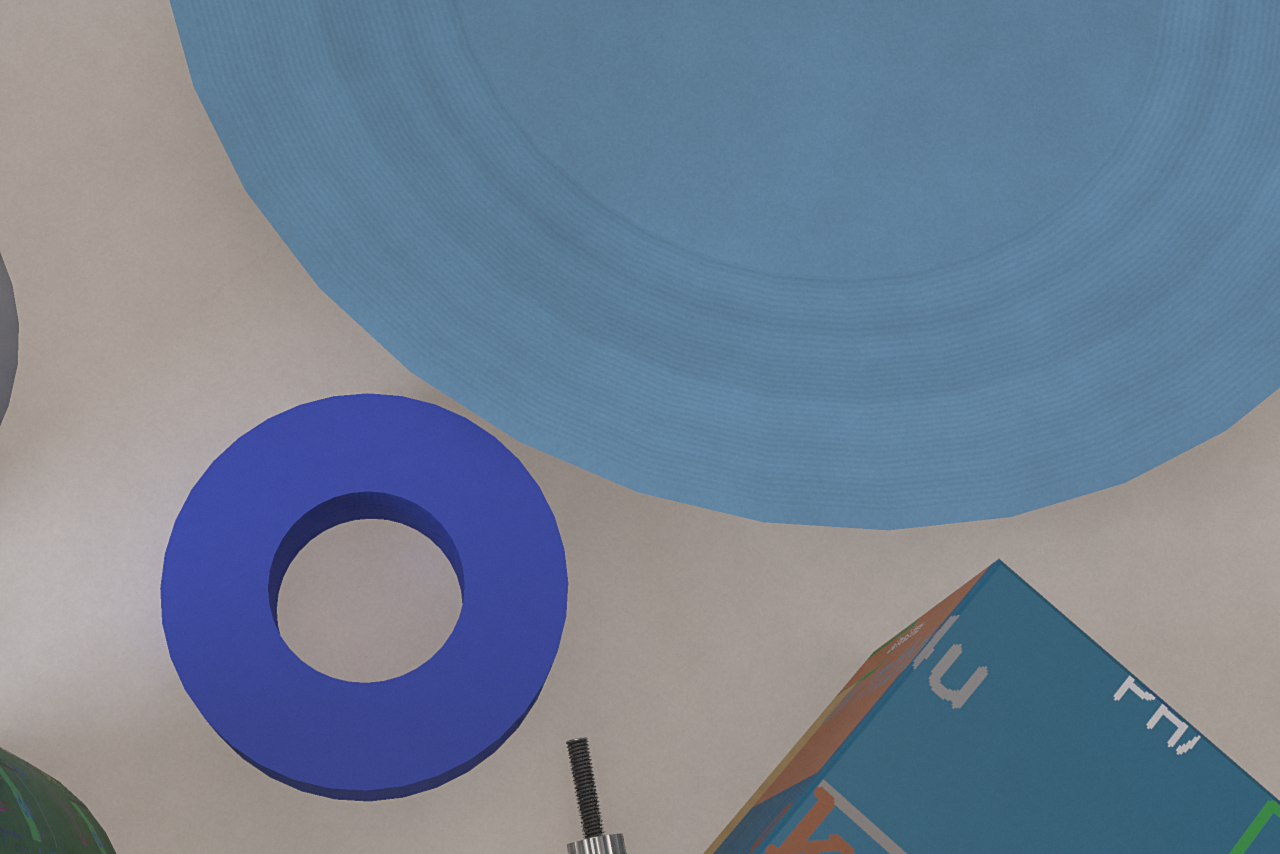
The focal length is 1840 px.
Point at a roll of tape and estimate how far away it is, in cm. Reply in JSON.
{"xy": [320, 492], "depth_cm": 30.6}
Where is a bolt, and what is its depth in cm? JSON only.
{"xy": [589, 805], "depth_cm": 30.9}
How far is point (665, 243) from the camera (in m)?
0.342
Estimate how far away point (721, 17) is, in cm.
35.7
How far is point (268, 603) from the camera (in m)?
0.300
